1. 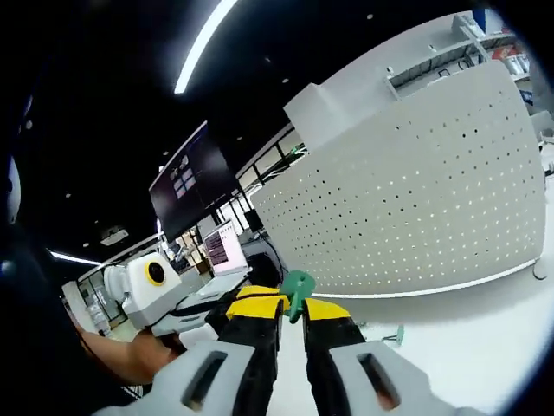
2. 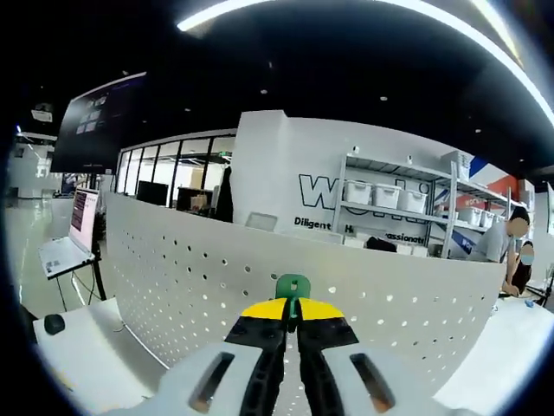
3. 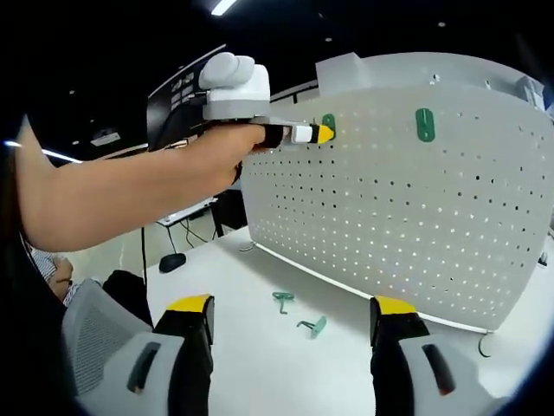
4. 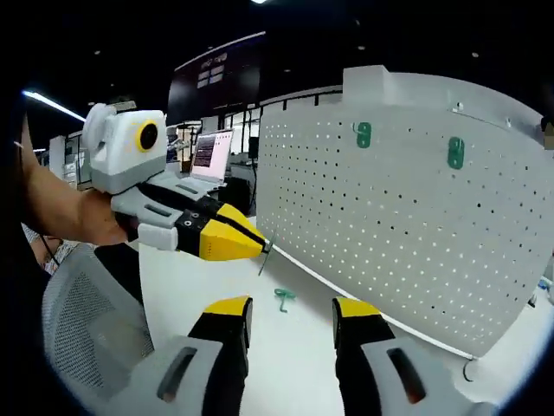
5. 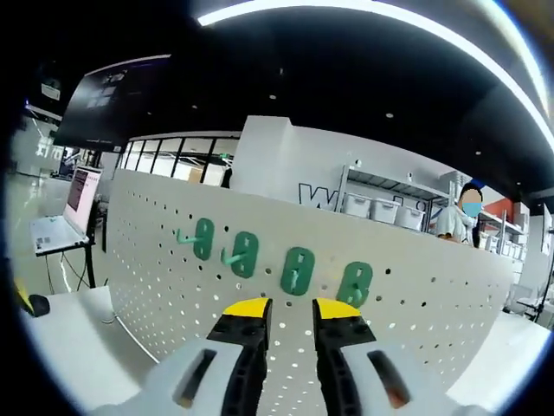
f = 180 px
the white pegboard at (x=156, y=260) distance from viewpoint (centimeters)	19.7
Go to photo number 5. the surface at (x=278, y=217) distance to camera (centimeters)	15.9
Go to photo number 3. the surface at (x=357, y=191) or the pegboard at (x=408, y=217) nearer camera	pegboard at (x=408, y=217)
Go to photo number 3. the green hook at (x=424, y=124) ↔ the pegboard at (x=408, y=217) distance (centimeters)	13.5
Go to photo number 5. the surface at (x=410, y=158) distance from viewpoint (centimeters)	232.2
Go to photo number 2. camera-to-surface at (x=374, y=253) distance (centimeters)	13.0
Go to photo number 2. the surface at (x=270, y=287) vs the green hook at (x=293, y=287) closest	green hook at (x=293, y=287)
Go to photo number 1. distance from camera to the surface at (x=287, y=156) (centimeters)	414.9
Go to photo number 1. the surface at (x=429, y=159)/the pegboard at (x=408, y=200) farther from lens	pegboard at (x=408, y=200)
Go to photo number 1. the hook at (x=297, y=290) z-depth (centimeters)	12.3
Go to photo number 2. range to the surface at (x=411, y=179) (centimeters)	225.6
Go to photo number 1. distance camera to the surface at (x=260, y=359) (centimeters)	4.8
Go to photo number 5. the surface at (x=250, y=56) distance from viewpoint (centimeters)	155.3
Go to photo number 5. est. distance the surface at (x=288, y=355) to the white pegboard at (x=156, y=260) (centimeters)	20.6
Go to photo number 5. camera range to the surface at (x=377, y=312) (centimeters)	13.3
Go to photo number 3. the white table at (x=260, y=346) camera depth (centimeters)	24.0
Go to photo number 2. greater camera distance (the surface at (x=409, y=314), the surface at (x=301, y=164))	surface at (x=301, y=164)
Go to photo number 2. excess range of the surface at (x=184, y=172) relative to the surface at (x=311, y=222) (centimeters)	115.1
